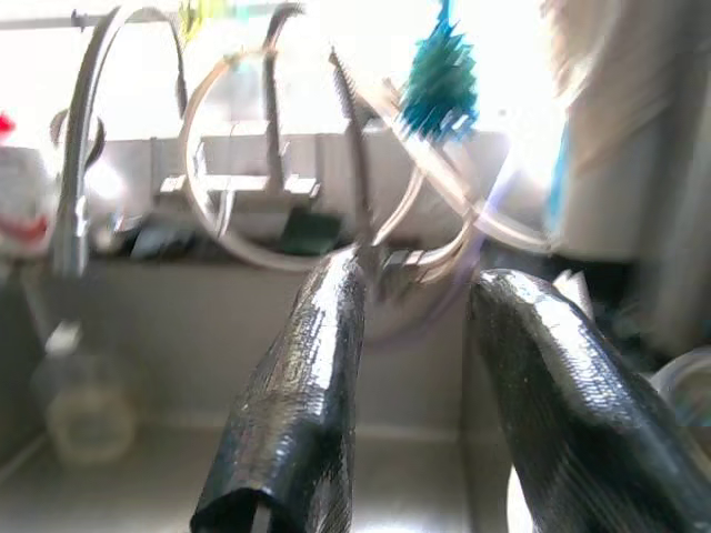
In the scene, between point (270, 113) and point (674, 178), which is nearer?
point (674, 178)

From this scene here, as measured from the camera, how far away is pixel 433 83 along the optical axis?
1.059 feet

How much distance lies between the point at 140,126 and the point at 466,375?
0.479m

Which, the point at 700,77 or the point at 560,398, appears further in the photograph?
the point at 700,77

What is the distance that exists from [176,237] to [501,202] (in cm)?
36.9

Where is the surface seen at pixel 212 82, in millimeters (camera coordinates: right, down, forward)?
(-148, -183, 456)

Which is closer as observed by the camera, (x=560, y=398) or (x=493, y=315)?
(x=560, y=398)

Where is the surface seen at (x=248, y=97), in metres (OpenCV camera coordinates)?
(-0.118, -0.178, 0.482)

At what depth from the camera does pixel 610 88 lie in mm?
309

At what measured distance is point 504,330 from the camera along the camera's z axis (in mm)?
79

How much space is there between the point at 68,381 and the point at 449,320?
43.1 centimetres

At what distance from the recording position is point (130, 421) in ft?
1.800

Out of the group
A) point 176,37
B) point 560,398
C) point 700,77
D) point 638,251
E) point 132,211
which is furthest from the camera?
point 132,211

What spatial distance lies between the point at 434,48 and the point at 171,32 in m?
0.291

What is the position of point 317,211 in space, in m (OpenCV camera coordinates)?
(-0.045, -0.057, 0.513)

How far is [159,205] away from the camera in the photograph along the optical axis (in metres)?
0.513

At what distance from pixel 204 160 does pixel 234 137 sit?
4.5cm

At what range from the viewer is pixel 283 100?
468 mm

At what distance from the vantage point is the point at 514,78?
1.499 feet

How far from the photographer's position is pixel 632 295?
1.040 feet

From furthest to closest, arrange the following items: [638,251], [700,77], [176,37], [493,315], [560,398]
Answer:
[176,37] → [638,251] → [700,77] → [493,315] → [560,398]

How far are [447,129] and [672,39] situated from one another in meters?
0.154

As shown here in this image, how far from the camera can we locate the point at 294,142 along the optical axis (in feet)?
1.573
